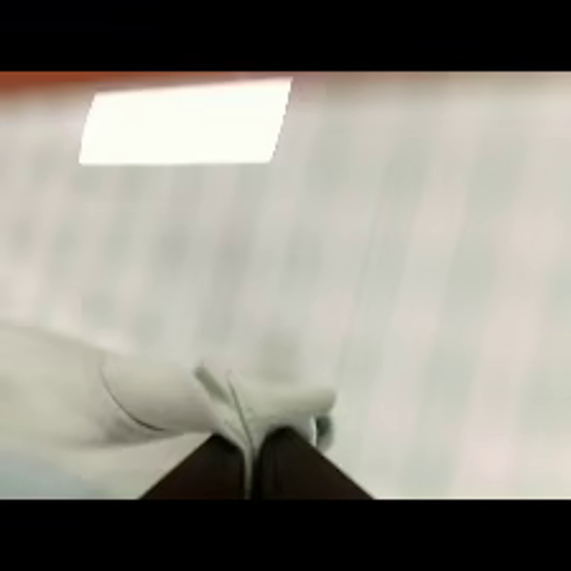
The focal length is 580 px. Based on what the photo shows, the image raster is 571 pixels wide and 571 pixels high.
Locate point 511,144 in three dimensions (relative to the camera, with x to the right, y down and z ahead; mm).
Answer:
(213, -141, 474)

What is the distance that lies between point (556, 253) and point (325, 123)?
0.24 meters

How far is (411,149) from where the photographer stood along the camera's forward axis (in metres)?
0.51

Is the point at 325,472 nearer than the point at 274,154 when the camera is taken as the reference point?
Yes

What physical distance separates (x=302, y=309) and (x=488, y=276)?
0.515 feet

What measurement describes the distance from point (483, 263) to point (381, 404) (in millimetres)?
139

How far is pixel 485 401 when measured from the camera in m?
0.45

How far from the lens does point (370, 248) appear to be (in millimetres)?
510

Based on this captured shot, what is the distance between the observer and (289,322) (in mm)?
528

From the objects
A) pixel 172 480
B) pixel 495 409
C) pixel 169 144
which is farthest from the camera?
pixel 169 144

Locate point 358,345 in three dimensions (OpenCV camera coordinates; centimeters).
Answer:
(9.5, 2.3, 50.0)

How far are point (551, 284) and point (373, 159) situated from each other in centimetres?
18.4

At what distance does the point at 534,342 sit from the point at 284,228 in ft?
0.77

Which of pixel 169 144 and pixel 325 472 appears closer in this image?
pixel 325 472

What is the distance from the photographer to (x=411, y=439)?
466mm

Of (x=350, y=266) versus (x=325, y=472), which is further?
(x=350, y=266)

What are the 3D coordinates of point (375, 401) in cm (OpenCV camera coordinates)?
(10.6, 6.9, 48.4)

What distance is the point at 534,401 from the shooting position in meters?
0.44

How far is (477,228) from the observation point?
18.66 inches

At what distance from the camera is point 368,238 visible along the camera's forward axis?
0.51 m

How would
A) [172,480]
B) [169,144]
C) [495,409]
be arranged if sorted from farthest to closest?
[169,144]
[495,409]
[172,480]

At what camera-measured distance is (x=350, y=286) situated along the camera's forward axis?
51.2 cm

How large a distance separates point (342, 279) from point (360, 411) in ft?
0.38
